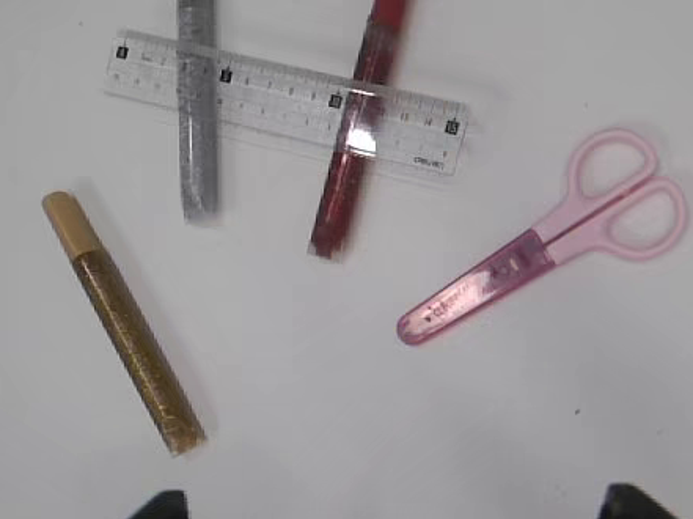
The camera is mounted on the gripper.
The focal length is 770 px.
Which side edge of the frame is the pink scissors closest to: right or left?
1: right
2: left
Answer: 1
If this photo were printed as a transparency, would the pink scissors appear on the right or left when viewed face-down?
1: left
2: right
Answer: 1
